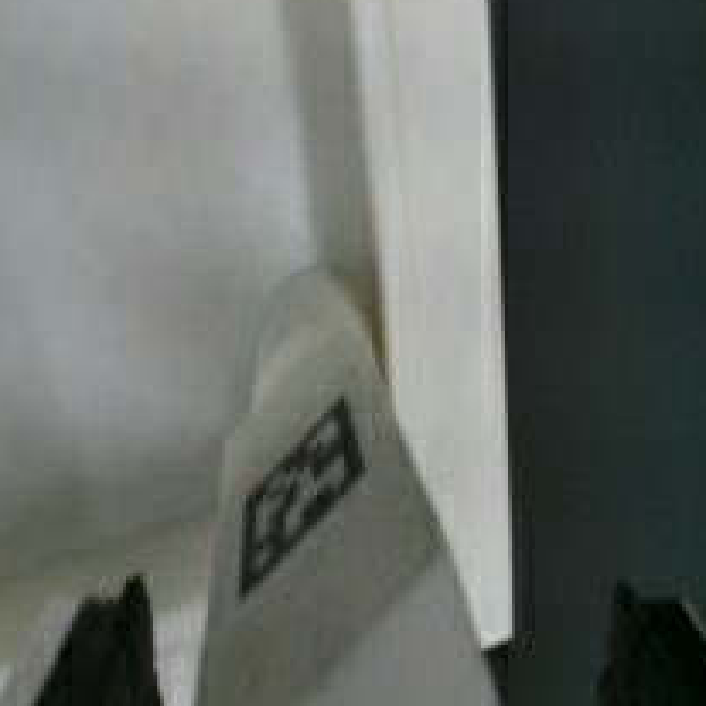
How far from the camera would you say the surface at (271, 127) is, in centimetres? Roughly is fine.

Approx. 14 centimetres.

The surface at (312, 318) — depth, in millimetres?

Approx. 133 millimetres.

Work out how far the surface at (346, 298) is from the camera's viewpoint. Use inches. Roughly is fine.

Approx. 6 inches.

